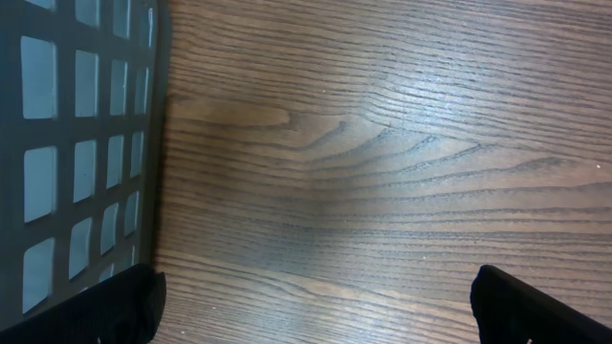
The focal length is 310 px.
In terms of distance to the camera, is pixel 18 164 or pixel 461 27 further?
pixel 461 27

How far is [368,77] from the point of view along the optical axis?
21.1 cm

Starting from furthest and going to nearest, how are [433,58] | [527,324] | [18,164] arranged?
[433,58] > [18,164] > [527,324]

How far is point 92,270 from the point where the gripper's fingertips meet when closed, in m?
0.123

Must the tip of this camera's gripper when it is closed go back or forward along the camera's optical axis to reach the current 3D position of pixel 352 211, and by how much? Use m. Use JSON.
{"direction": "forward", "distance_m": 0.134}

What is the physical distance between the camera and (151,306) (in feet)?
0.295

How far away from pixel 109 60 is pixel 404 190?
0.633 feet

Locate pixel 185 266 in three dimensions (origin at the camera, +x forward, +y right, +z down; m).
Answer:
(0.250, -0.097, 0.075)

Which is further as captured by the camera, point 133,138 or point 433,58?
point 433,58

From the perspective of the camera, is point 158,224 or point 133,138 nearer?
point 133,138

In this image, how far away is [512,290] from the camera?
0.076m

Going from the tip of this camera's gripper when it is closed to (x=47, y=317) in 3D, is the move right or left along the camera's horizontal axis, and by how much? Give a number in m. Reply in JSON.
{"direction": "left", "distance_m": 0.051}

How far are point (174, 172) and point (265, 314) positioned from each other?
5.30 inches

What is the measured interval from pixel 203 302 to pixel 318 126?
0.171m

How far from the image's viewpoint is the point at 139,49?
0.177 m

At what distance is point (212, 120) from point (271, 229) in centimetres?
9.2

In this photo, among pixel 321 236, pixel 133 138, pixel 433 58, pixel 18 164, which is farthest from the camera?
pixel 321 236

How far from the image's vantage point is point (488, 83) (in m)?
0.205

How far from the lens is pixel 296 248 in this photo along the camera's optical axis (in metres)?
0.239

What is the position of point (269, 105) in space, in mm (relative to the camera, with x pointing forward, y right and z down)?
(221, -27, -48)

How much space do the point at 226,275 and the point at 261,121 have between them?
0.126 m

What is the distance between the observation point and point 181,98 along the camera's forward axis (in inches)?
8.88

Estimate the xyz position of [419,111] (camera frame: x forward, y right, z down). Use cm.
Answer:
(21.3, 7.7, -4.2)

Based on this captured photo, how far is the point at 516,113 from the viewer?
207 millimetres

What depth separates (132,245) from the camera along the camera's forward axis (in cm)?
20.3

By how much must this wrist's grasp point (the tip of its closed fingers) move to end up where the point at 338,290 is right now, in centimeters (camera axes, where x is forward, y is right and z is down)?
(14.7, 2.6, 5.7)

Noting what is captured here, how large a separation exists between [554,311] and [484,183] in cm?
17.1
